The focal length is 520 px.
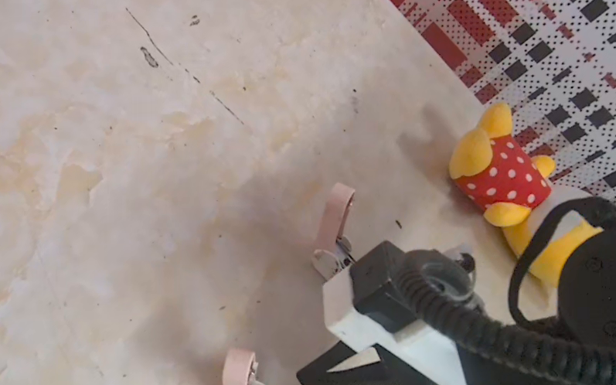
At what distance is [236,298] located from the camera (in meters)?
0.40

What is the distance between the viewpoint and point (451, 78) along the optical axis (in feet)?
2.44

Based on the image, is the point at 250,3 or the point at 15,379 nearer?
the point at 15,379

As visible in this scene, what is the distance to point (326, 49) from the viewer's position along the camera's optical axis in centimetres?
62.0

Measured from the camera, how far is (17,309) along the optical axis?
30.0 centimetres

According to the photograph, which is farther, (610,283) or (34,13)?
(34,13)

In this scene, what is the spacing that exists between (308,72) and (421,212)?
181mm

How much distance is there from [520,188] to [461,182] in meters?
0.05

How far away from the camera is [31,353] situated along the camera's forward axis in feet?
0.96

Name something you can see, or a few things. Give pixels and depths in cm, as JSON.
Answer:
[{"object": "yellow plush toy", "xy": [499, 177], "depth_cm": 59.5}]

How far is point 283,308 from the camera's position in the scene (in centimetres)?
42.5

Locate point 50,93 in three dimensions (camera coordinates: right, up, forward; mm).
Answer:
(-202, 74, 388)

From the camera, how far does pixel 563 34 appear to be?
75.3 cm

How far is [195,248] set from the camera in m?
0.40

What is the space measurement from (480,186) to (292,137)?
0.21 meters

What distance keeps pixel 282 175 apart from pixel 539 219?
10.91 inches

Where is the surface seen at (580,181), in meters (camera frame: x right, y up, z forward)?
(0.360, 0.007, 0.830)

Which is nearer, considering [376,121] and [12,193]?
[12,193]
